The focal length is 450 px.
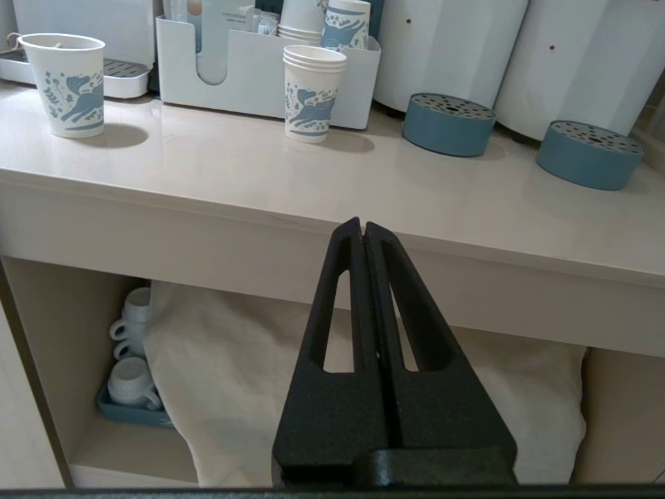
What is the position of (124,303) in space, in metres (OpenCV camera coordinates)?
(-0.357, 0.093, 0.767)

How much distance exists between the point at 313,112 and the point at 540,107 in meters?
0.346

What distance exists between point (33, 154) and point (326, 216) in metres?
0.287

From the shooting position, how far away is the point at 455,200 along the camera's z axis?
1.577 feet

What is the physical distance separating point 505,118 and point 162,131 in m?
0.500

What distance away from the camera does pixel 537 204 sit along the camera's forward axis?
1.651 ft

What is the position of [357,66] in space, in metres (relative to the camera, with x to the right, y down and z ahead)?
(0.032, -0.231, 0.570)

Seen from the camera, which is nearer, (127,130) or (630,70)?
(127,130)

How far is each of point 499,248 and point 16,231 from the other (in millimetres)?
460

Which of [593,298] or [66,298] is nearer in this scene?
[593,298]

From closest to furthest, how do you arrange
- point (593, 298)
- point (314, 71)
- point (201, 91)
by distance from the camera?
1. point (593, 298)
2. point (314, 71)
3. point (201, 91)

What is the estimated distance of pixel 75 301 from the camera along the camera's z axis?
0.610 meters

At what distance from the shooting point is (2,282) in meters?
0.466

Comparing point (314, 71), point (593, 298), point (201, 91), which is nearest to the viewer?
point (593, 298)

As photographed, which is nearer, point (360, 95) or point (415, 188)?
point (415, 188)

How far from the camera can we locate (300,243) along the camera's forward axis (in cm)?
41.7

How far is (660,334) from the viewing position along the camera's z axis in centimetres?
45.8

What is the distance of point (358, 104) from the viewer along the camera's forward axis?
0.597 metres

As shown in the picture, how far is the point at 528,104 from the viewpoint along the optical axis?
0.663 m

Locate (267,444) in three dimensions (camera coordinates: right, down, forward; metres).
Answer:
(-0.102, 0.305, 0.702)

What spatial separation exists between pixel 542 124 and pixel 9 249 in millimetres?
690

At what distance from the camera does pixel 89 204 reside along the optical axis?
1.340ft

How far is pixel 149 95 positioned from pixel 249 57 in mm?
159
